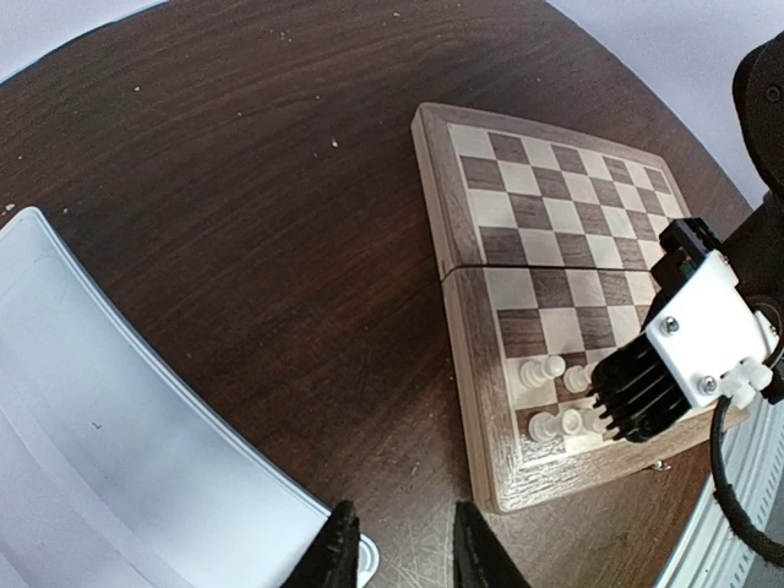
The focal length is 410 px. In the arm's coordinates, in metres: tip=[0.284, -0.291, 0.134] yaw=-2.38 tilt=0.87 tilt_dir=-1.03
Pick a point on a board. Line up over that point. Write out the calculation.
Board: pixel (548, 214)
Spot straight below the gripper: (346, 497)
Error right in the picture ≈ 0.129 m
Error up in the picture ≈ 0.186 m
Picture right, in the arm's axes = (cos(yaw), sin(yaw)) = (cos(-2.38), sin(-2.38)) = (-0.724, -0.690)
Picture up, in the arm's axes = (-sin(yaw), cos(yaw)) = (0.690, -0.724)
Move = error right × picture right + error up × picture up = 0.129 × (-0.724, -0.690) + 0.186 × (0.690, -0.724) = (0.035, -0.224) m
Target = tip + move = (0.284, -0.291) + (0.035, -0.224) = (0.319, -0.515) m
Length of the move = √(0.035² + (-0.224)²) = 0.227 m
Lined up already (within 0.02 m)? 0.227 ≥ 0.02, so no
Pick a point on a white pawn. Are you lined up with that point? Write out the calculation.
White pawn: pixel (537, 373)
Spot straight below the gripper: (346, 497)
Error right in the picture ≈ 0.097 m
Error up in the picture ≈ 0.067 m
Picture right, in the arm's axes = (cos(yaw), sin(yaw)) = (cos(-2.38), sin(-2.38)) = (-0.724, -0.690)
Picture up, in the arm's axes = (-sin(yaw), cos(yaw)) = (0.690, -0.724)
Move = error right × picture right + error up × picture up = 0.097 × (-0.724, -0.690) + 0.067 × (0.690, -0.724) = (-0.024, -0.115) m
Target = tip + move = (0.284, -0.291) + (-0.024, -0.115) = (0.260, -0.406) m
Length of the move = √((-0.024)² + (-0.115)²) = 0.117 m
Lined up (within 0.02 m)? 0.117 ≥ 0.02, so no
